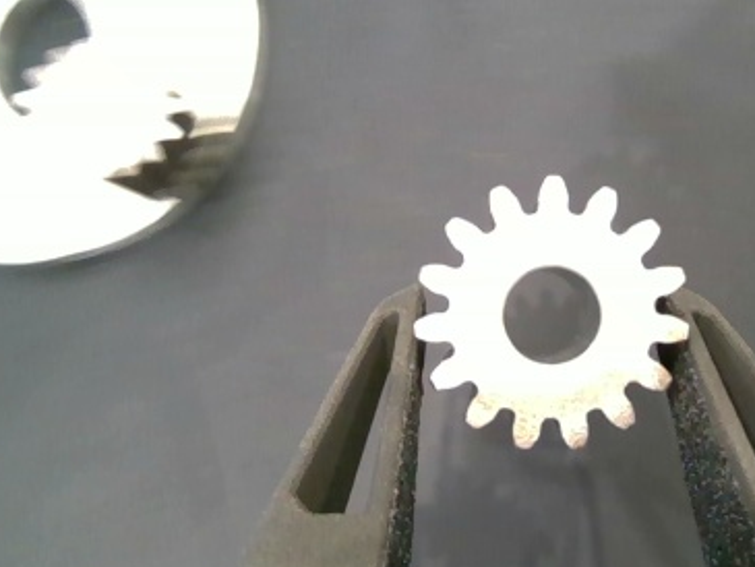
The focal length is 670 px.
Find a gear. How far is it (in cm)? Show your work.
Pixel: (553, 388)
Opposite edges: (459, 219), (626, 386)
Apparent size = sqrt((626 - 459)**2 + (386 - 219)**2) = 236 px
Physical size ~ 3.6 cm
Distance from the camera = focal length * physical size / apparent size = 670 * 3.6 / 236 = 10.2 cm
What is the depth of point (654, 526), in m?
0.189
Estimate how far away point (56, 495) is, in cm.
21.5
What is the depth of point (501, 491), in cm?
19.6
